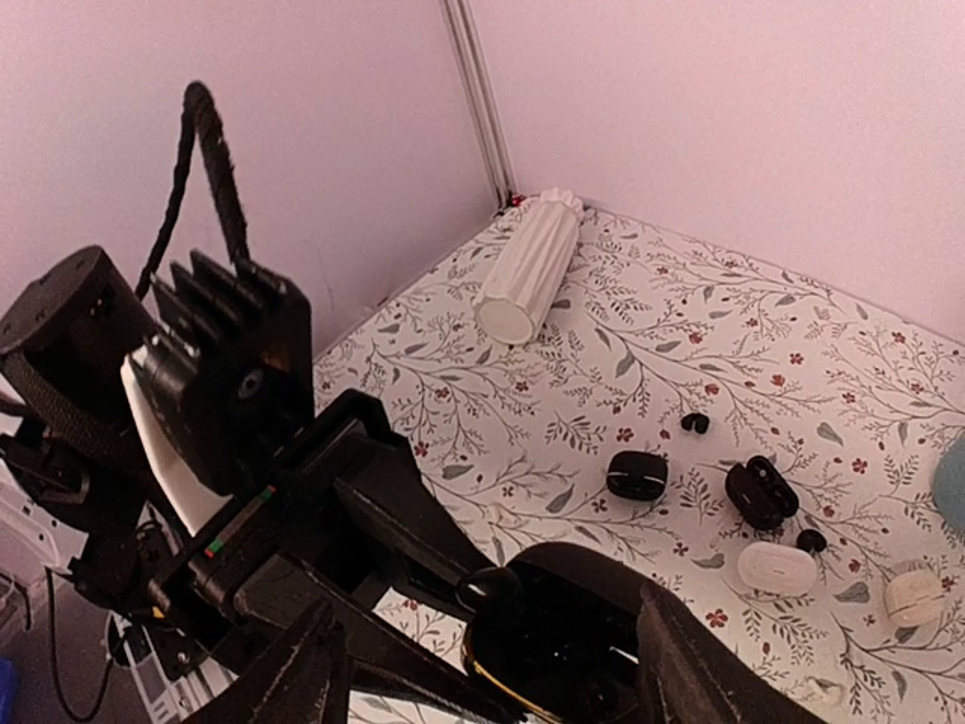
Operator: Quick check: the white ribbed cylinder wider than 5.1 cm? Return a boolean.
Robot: true
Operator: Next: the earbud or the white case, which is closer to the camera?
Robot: the earbud
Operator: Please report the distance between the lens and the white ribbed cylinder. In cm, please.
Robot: around 57.6 cm
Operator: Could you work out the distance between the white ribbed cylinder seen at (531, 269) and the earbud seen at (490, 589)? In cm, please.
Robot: around 49.0 cm
